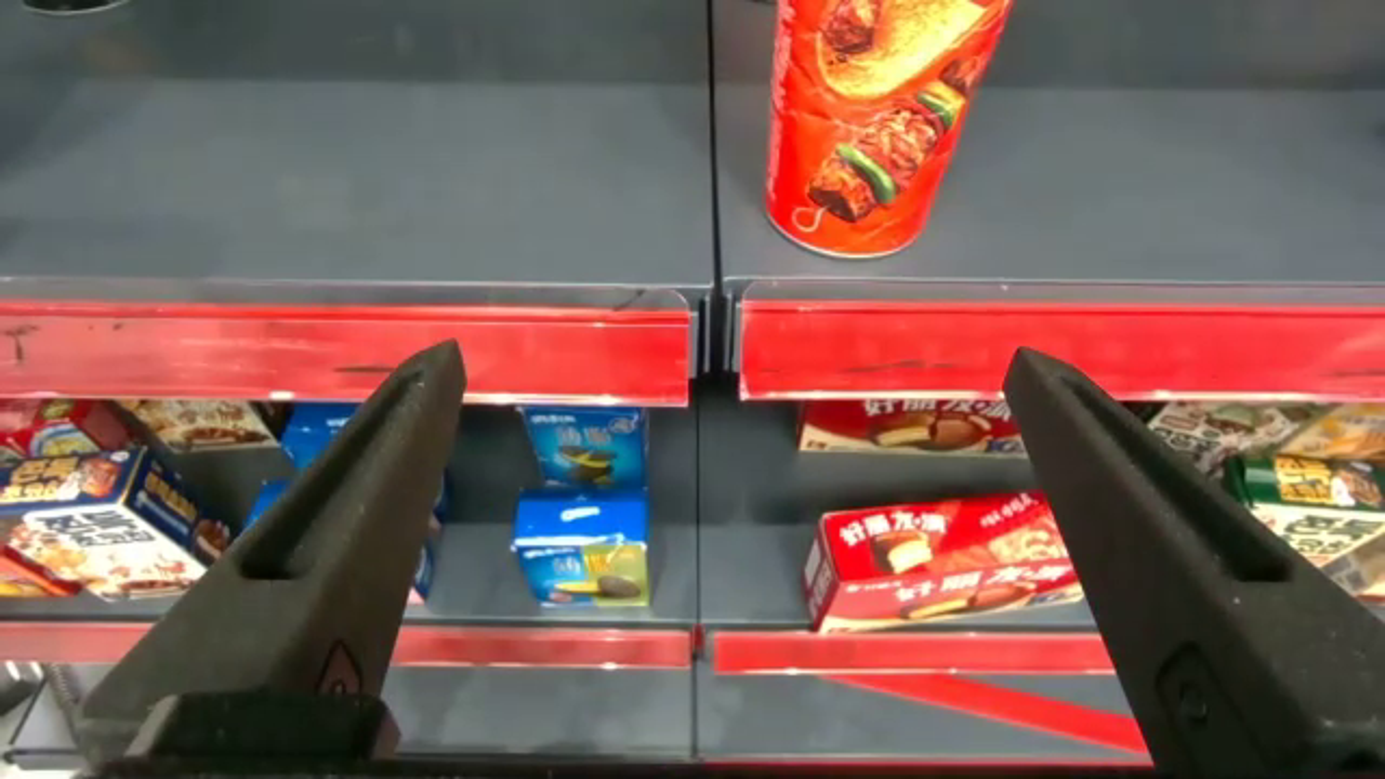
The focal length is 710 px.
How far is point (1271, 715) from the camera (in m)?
0.07
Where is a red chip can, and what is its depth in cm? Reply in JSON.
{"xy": [879, 109], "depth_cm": 22.3}
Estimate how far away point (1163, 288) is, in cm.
26.4
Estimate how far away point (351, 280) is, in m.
0.27
